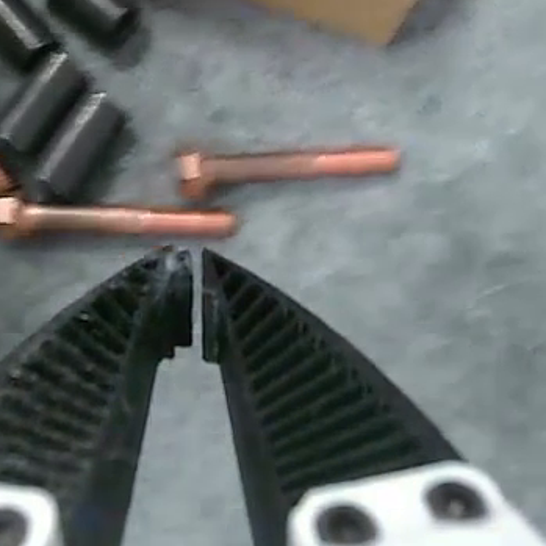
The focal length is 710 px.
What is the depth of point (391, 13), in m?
0.221
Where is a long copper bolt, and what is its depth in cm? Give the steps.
Position in the image: (204, 171)
Edge pixels: (179, 175), (395, 169)
Size in the image = √((395 − 179)² + (175 − 169)²) = 216 px
Physical size ≈ 7.0 cm
Distance = focal length × physical size / size in the image = 710 × 7.0 / 216 = 23.0 cm
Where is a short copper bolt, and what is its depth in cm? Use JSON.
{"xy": [16, 218], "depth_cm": 21.9}
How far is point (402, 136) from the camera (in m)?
0.238
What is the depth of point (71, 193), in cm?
22.6
